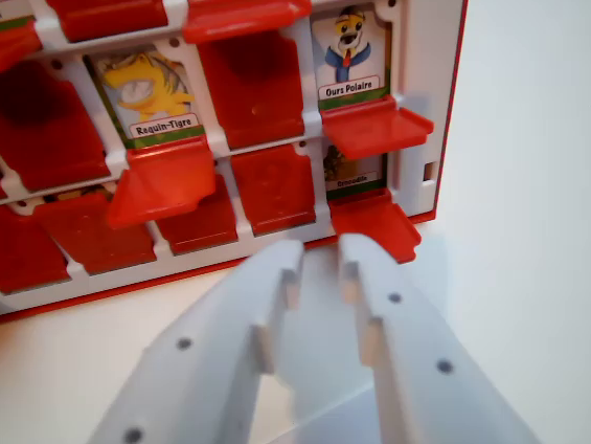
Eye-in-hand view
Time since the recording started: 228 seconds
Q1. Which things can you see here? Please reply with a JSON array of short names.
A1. ["red and white game board", "red flip-up flaps", "illustrated animal cards", "pale gripper fingers", "white surface"]

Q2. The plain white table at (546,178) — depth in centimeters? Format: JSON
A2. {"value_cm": 16.9}

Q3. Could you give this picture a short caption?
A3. Gripper reaching toward an animal guessing game

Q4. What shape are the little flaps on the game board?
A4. Roughly rectangular

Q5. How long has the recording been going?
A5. 228 seconds

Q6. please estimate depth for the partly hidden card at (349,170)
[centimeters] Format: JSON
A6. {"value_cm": 14.2}

